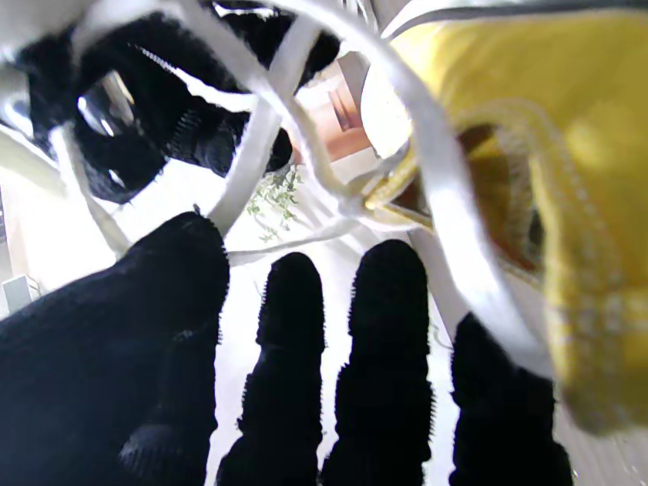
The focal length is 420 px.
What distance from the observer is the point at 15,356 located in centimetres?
5.5

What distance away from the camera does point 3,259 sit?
0.589 m

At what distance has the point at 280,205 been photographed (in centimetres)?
57.9

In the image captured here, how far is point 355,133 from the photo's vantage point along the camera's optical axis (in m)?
0.574

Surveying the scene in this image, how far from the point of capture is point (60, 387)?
0.057 meters

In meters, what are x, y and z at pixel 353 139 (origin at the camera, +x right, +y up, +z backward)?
(0.036, 0.138, -0.576)

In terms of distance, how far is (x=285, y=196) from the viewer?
58.1 centimetres

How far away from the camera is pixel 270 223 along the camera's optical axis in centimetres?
57.7

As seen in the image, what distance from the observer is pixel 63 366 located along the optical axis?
0.058 metres

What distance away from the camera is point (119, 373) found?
0.209 ft
